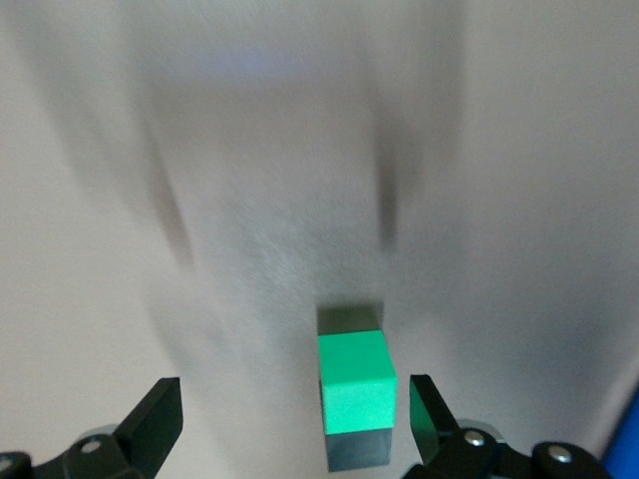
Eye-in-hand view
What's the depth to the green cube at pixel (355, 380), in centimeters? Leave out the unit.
17.4
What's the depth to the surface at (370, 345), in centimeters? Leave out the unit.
19.5
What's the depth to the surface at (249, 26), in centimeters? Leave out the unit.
13.6
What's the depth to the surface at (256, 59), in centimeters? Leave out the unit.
14.1
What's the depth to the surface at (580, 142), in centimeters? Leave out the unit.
16.8
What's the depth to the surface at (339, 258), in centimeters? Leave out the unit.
18.6
